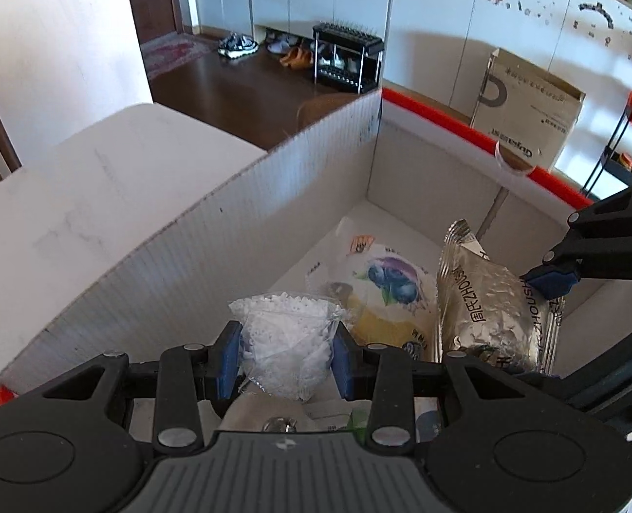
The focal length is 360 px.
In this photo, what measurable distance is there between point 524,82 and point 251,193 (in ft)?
4.71

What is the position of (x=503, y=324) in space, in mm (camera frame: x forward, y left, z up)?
(153, -88, -33)

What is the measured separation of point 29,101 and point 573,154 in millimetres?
2030

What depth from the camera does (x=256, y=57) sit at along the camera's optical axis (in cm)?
208.9

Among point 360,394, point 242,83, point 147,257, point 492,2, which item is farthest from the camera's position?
point 242,83

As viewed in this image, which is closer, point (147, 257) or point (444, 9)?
point (147, 257)

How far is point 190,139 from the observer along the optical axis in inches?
13.47

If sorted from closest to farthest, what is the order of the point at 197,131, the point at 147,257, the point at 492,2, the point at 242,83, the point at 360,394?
1. the point at 360,394
2. the point at 147,257
3. the point at 197,131
4. the point at 492,2
5. the point at 242,83

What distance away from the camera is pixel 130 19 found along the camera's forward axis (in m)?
0.79

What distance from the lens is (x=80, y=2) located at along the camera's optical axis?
62.7 cm

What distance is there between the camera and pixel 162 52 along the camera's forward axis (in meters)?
2.12

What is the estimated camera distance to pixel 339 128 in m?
0.21

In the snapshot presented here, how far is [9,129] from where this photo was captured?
2.208 ft

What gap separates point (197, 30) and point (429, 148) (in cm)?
284.0

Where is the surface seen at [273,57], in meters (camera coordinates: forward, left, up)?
(2.093, 0.254, 1.292)

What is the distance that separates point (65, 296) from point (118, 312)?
0.450 feet

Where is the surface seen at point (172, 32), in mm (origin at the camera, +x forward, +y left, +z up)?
(2321, 1115, 1786)

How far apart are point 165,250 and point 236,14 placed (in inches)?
100.31

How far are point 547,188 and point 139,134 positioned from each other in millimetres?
382

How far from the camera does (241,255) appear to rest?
199 millimetres

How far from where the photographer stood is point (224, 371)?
0.10m

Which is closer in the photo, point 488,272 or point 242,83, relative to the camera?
point 488,272

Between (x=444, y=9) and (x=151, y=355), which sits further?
(x=444, y=9)
